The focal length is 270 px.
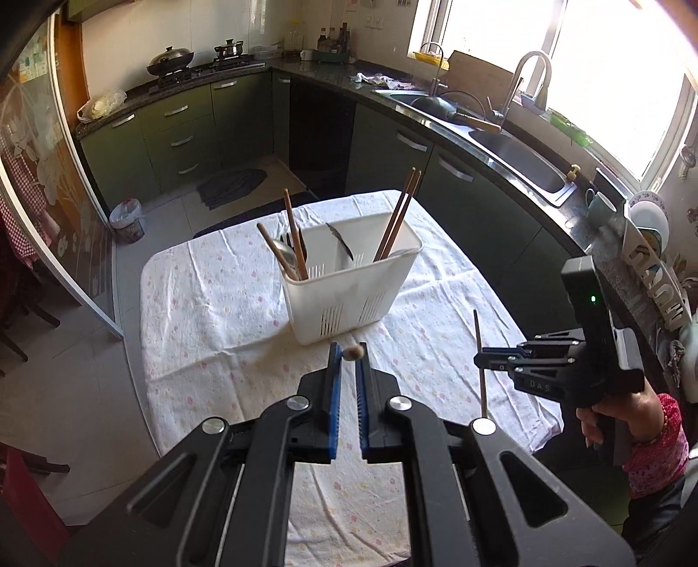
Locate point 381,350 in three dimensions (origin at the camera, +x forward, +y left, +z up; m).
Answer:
(0.369, -0.049, -0.090)

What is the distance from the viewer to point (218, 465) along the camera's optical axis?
5.4 cm

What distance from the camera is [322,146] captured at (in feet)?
4.110

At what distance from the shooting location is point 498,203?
2.065 feet

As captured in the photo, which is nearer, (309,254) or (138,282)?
(309,254)

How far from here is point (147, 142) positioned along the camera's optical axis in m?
1.116

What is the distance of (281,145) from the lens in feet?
5.412

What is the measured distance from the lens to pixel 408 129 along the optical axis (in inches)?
30.20

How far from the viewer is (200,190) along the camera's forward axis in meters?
1.627

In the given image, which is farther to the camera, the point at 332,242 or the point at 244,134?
the point at 244,134

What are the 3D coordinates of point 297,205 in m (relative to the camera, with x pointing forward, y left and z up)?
(1.564, 0.297, 0.489)

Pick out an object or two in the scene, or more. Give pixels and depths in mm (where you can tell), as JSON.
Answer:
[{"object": "white slotted caddy", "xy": [349, 284], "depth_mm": 262}, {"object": "table", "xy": [210, 314], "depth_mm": 367}, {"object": "wooden chopstick", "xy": [352, 352]}, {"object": "sink", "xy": [515, 153], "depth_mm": 834}]

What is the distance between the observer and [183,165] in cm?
143.1

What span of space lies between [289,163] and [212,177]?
582 millimetres

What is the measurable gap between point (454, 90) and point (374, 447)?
1.373 m

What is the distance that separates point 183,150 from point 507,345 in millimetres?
1907

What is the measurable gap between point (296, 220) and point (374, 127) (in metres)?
0.644

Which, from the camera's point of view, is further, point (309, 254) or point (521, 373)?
point (309, 254)
